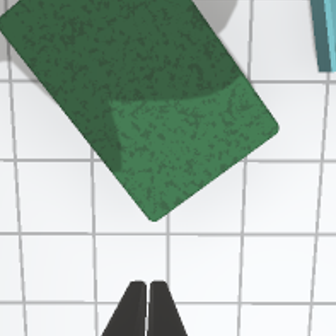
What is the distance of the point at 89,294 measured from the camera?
25.2 centimetres

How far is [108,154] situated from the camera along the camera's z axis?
0.686ft

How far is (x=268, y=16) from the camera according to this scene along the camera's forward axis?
0.233 metres

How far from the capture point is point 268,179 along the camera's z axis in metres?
0.244

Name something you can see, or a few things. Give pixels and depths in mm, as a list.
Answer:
- sponge (139,69): 204 mm

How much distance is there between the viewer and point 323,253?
25.0cm
